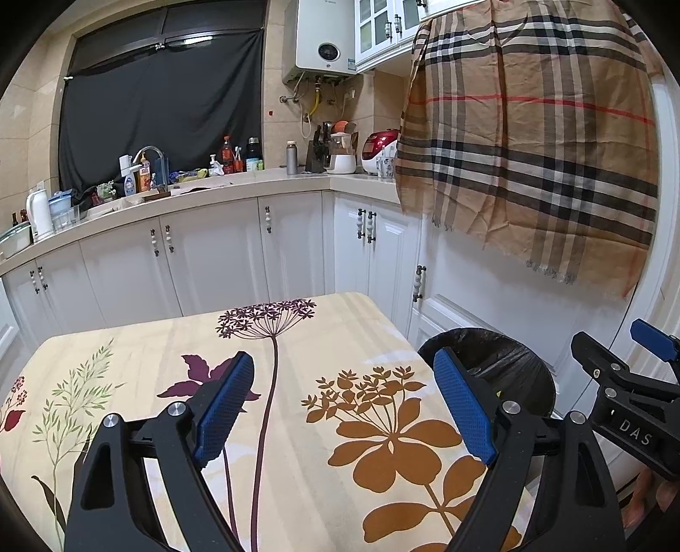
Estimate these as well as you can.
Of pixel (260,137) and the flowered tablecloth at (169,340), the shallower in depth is the flowered tablecloth at (169,340).
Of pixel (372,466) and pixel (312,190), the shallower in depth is pixel (372,466).
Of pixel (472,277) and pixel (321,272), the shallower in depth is pixel (472,277).
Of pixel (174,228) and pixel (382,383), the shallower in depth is pixel (382,383).
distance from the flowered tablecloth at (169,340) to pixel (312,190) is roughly 93.7 cm
